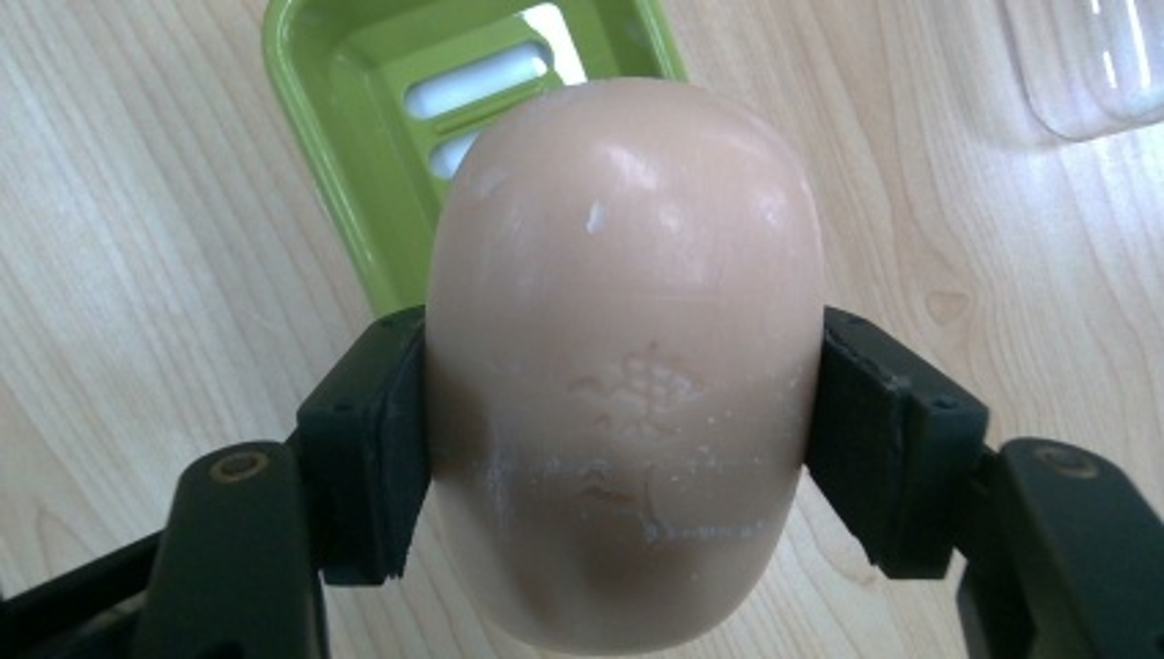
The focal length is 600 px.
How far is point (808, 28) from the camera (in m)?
0.18
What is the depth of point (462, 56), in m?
0.17
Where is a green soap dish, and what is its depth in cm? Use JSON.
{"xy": [399, 75], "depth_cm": 16.8}
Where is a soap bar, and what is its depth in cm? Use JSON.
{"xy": [627, 284], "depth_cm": 7.2}
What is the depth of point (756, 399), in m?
0.08
